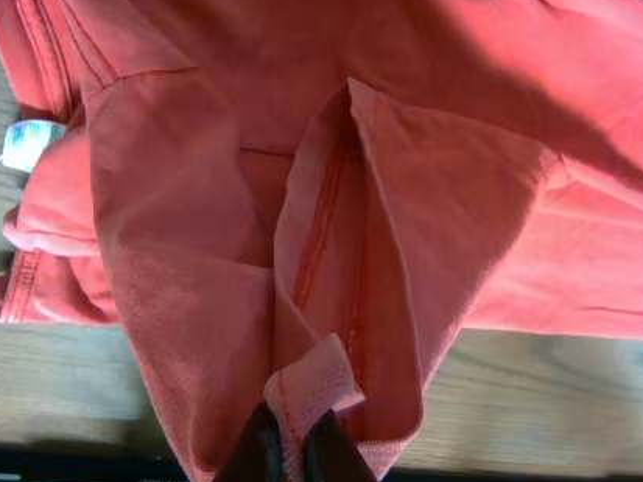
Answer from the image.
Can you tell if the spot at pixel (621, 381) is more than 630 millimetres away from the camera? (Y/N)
N
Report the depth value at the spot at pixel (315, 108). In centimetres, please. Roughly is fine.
23 centimetres
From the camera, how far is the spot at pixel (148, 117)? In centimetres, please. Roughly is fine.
19 centimetres
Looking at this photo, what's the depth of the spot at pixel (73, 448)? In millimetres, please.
361 millimetres
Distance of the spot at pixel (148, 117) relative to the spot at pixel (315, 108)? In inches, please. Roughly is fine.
3 inches
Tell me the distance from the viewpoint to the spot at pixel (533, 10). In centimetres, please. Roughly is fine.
24 centimetres
